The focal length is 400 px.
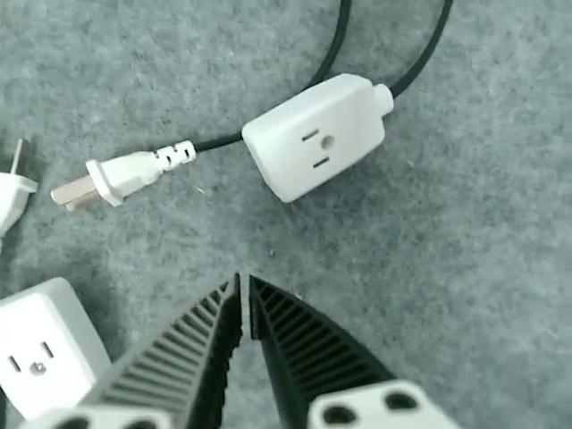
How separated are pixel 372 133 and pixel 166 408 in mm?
117

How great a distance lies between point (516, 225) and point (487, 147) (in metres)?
0.036

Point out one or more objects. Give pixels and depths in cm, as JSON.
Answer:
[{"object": "loose white plug", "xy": [116, 176], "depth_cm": 14.4}, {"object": "white single socket", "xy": [314, 147], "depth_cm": 14.6}]

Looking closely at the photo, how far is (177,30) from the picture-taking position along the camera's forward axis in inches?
6.55

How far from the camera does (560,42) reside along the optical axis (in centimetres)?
18.0

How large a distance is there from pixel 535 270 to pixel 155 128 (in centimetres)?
17.3

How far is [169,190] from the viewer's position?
0.539ft

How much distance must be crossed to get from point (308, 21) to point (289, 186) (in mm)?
75

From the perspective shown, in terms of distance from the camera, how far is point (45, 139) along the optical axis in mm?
161

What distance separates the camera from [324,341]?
9.4 centimetres

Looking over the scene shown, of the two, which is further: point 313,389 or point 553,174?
point 553,174

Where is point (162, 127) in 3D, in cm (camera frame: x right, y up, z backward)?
(-5.0, 3.6, -16.5)

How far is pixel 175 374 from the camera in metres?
0.084

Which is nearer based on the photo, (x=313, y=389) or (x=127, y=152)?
(x=313, y=389)

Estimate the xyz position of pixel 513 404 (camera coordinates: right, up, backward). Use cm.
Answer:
(9.9, -8.2, -17.4)

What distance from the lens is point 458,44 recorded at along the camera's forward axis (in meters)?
0.176

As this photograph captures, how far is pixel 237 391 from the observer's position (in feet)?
0.541

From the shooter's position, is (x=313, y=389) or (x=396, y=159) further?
(x=396, y=159)
